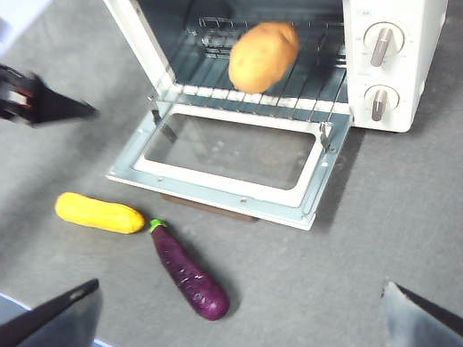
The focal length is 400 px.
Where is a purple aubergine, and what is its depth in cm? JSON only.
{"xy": [187, 272], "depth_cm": 44.0}
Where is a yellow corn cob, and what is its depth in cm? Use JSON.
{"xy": [99, 214], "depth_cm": 52.4}
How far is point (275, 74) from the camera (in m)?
0.455
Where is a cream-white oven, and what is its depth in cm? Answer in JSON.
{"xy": [410, 89], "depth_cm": 41.8}
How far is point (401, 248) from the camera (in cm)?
43.2
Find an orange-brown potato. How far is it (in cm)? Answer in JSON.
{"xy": [263, 57], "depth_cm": 43.9}
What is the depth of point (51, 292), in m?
0.518
